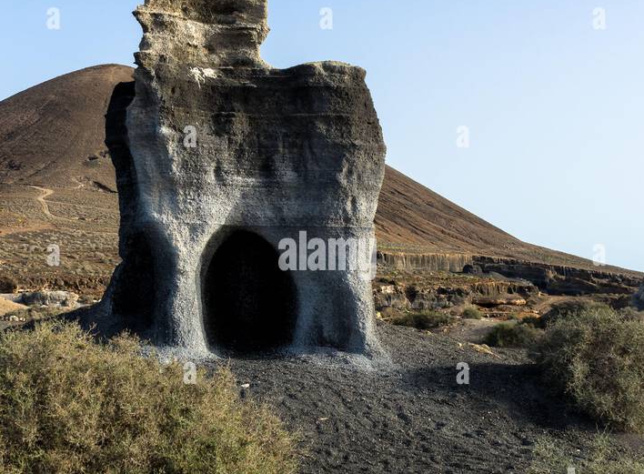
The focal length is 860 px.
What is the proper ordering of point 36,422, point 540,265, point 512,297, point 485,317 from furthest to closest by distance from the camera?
point 540,265, point 512,297, point 485,317, point 36,422

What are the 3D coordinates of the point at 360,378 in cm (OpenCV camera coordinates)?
(51, 186, 1126)

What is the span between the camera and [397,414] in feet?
33.7

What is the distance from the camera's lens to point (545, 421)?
10711mm

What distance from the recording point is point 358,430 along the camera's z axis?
31.4 feet

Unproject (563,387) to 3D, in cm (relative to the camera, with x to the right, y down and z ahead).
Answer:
(316, 196, 1114)

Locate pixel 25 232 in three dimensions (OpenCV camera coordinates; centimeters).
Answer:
(-1834, -26, 5368)

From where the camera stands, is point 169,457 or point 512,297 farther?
point 512,297

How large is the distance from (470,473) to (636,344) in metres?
3.72

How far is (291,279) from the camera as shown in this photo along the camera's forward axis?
12.6m

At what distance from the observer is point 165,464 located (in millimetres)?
6171

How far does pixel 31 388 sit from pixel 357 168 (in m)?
6.90

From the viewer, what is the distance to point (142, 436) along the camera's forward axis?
6132 millimetres

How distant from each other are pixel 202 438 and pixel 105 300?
7560 mm

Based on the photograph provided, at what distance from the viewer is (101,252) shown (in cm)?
4977

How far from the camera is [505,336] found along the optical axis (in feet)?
76.3

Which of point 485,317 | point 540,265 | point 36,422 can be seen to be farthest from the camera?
point 540,265

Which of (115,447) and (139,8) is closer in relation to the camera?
(115,447)

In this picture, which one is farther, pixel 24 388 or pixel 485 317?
pixel 485 317

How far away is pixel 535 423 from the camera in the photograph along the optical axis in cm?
1063

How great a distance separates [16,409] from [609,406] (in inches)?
291

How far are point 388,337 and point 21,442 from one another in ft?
26.8

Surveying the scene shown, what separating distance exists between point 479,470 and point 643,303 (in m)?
26.8
